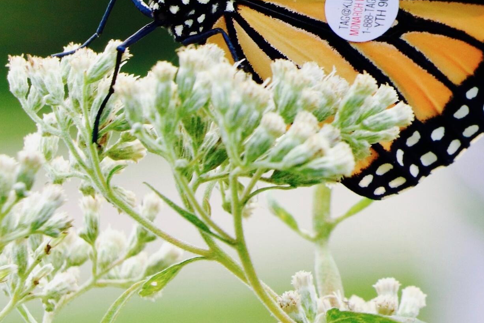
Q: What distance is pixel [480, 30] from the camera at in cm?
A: 16.3 cm
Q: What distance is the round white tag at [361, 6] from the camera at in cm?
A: 14.7 cm
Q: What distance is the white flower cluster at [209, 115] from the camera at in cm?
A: 12.3 cm
